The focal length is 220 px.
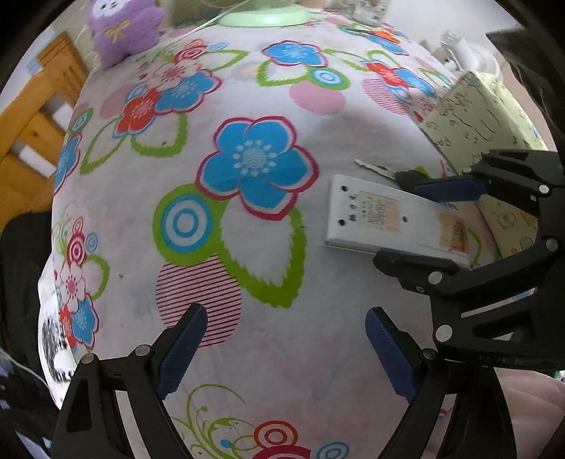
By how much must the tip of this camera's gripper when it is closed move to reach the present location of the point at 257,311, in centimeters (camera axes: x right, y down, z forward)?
(-1.6, 0.4, -0.5)

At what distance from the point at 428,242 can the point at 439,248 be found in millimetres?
12

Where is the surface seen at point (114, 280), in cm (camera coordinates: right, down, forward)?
(-12.4, 2.4, 12.0)

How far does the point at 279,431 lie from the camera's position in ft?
0.355

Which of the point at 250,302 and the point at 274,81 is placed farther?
the point at 274,81

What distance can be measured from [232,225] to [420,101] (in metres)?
0.271

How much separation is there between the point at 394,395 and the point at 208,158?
0.228 meters

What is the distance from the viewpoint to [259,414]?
110mm

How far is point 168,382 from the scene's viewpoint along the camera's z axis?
0.062m

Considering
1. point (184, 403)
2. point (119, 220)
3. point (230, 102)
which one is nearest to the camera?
point (184, 403)

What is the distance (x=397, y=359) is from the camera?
0.072m

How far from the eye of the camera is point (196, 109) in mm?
156

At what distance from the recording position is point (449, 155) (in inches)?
6.30

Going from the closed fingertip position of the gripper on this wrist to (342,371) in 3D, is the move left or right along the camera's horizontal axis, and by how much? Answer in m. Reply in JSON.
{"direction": "right", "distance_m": 0.038}

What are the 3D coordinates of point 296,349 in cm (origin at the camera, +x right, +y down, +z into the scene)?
(0.8, 6.3, 12.3)

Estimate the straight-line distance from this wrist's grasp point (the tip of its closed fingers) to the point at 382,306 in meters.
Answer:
0.067

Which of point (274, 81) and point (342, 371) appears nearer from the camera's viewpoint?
point (342, 371)

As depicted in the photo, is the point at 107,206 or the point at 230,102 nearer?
the point at 107,206

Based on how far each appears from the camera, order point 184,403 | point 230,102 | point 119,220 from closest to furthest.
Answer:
point 184,403 → point 119,220 → point 230,102

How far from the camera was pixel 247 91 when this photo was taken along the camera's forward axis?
0.538 ft

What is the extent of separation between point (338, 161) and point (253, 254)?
94mm

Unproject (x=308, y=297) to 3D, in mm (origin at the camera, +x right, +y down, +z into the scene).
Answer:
(14, 31, 130)

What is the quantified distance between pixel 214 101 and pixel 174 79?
8.3 cm

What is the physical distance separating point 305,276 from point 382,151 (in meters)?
0.124

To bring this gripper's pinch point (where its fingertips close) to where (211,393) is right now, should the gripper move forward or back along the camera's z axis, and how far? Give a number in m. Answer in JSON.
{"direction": "back", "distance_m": 0.019}

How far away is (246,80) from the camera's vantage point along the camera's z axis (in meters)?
0.168

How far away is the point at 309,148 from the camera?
0.502 ft
